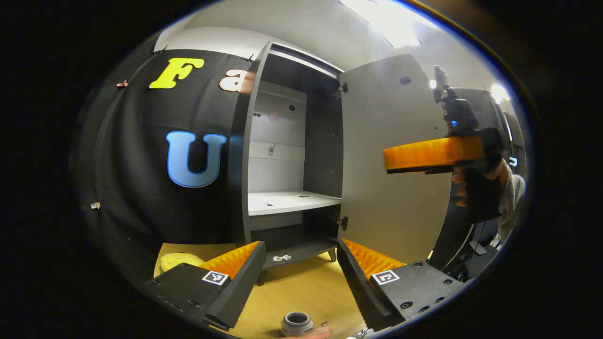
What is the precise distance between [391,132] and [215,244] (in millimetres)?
983

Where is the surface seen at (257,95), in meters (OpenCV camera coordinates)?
(-0.205, -0.422, 0.626)

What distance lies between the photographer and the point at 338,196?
0.568 meters

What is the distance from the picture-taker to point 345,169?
530 millimetres

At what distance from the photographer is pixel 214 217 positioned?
66.5cm

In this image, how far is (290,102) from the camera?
28.53 inches

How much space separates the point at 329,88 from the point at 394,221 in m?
0.672

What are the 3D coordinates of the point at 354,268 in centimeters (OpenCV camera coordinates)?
(4.1, 8.4, 8.8)

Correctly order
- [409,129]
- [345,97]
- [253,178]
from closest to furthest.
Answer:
[409,129] → [345,97] → [253,178]

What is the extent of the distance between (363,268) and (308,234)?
0.611 m

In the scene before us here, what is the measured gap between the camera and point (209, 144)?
0.658 m

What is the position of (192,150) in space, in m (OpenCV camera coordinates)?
(-0.533, -0.120, 0.602)

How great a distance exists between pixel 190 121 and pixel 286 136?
52.1 cm

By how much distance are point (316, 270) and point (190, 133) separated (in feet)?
3.025

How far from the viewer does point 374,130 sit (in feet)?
1.370

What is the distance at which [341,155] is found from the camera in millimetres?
553

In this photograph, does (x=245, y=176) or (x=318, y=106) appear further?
(x=318, y=106)

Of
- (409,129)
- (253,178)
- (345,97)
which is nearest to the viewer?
(409,129)

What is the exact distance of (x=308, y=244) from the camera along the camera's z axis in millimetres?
551

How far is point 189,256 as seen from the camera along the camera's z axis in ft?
1.098

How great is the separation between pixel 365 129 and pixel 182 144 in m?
0.802

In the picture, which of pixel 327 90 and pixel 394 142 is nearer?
pixel 394 142

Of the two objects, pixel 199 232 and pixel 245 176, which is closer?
pixel 245 176
